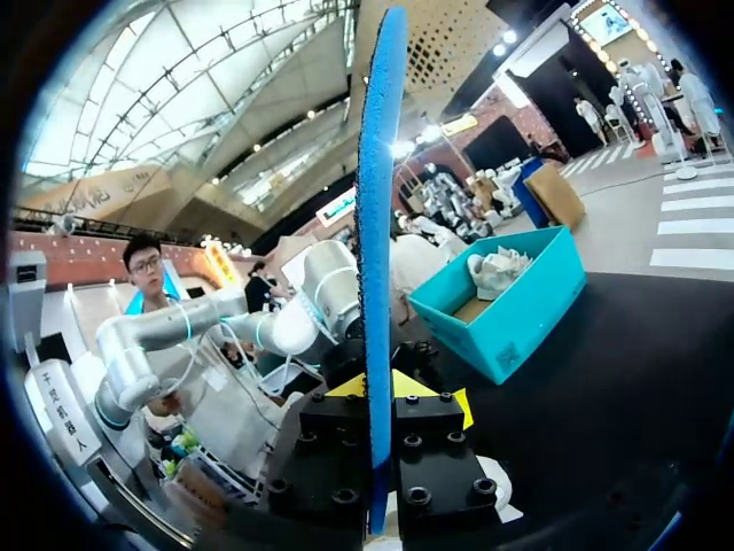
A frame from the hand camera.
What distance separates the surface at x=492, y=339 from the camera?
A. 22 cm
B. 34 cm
B
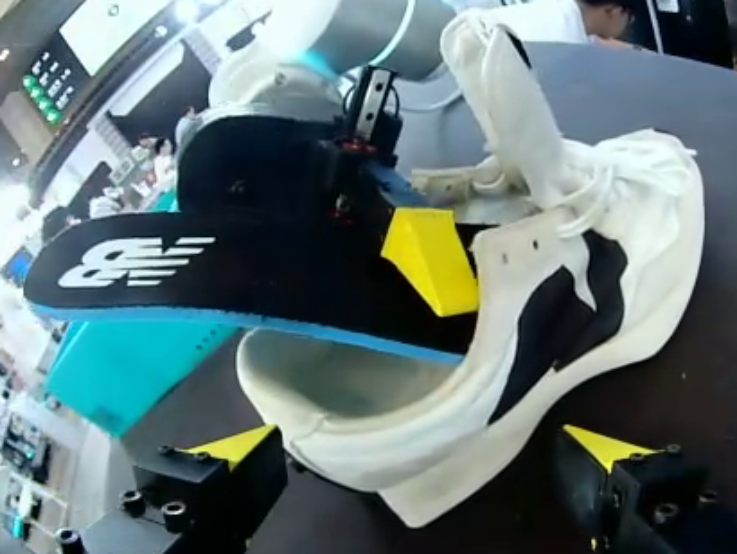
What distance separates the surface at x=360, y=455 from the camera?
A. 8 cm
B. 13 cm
B
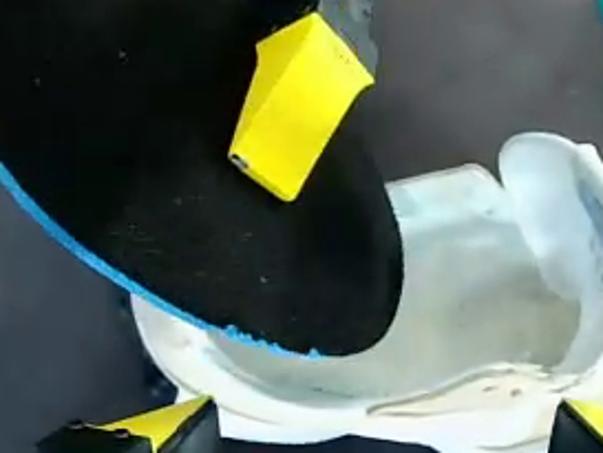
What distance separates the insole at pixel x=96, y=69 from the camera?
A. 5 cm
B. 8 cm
B
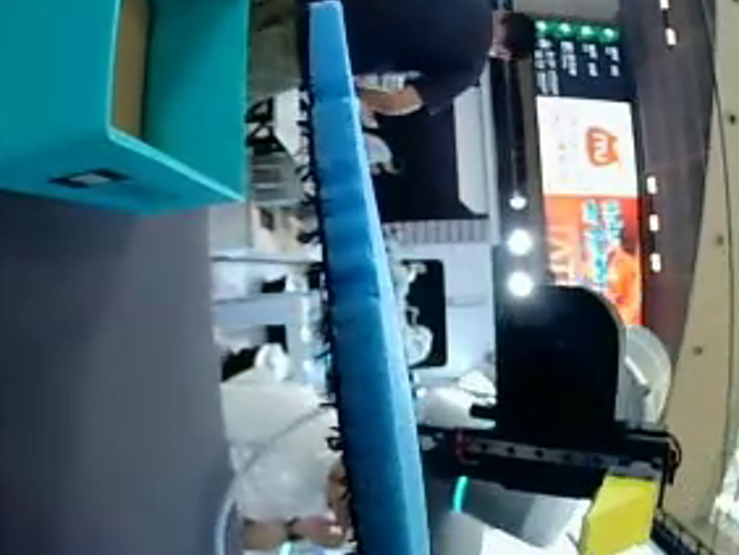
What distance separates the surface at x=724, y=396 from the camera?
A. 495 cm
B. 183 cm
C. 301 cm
A
